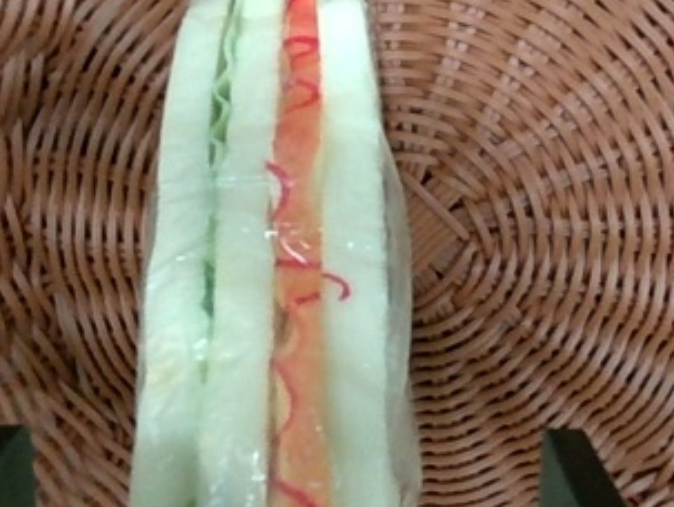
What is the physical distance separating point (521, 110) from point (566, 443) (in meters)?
0.122

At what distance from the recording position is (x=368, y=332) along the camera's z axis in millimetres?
171

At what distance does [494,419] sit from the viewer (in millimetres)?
270

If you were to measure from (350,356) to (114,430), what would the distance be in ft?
0.451

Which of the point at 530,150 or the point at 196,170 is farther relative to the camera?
the point at 530,150

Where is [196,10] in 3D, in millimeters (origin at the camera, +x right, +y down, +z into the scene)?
(-35, -61, 212)

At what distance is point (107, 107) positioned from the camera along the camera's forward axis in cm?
24.3

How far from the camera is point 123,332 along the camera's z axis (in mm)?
265

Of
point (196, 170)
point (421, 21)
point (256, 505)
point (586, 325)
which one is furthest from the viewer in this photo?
point (586, 325)

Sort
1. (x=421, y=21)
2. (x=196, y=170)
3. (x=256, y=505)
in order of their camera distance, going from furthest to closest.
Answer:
(x=421, y=21)
(x=196, y=170)
(x=256, y=505)

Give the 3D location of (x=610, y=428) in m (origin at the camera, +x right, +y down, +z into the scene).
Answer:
(0.084, 0.053, 0.268)

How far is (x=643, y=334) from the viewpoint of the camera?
0.831ft

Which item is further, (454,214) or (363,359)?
(454,214)

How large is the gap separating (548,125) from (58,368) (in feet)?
0.539

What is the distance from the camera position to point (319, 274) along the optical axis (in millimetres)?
174

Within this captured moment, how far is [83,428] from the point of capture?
0.892 feet

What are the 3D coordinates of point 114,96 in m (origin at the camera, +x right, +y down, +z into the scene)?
(-0.063, -0.045, 0.242)

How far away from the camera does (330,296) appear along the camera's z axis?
17.2 centimetres

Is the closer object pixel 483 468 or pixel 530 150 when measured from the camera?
pixel 530 150

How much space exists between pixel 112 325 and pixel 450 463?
0.367 ft

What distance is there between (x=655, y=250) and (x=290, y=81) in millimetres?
120

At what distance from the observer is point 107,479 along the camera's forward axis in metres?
0.272

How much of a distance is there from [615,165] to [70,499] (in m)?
0.186
